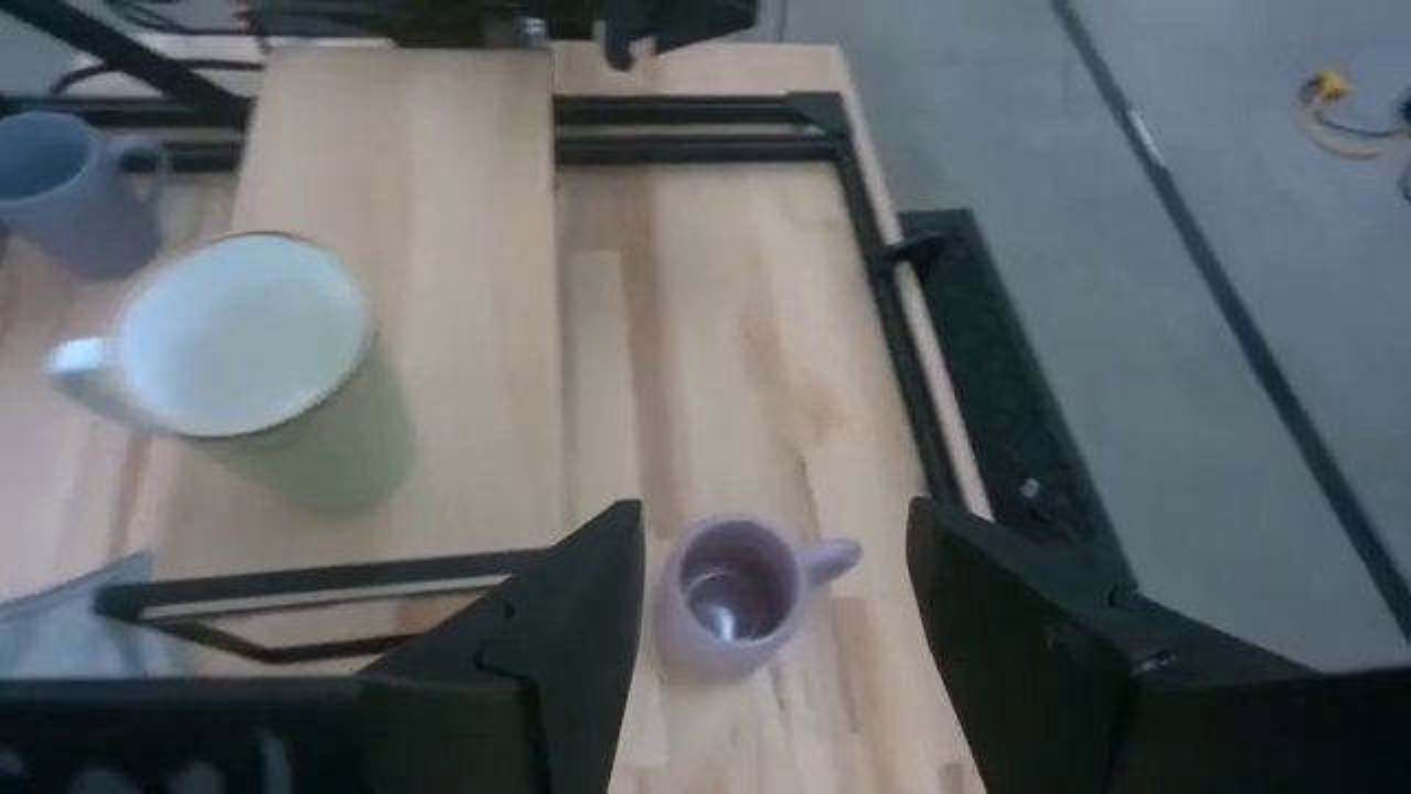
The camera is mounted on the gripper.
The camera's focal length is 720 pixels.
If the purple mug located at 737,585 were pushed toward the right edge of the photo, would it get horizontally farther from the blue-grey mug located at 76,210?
yes
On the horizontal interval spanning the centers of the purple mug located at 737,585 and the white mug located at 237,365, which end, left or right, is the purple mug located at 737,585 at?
right
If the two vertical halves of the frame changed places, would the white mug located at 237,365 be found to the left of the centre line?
no
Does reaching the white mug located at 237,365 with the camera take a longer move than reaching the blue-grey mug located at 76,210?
no
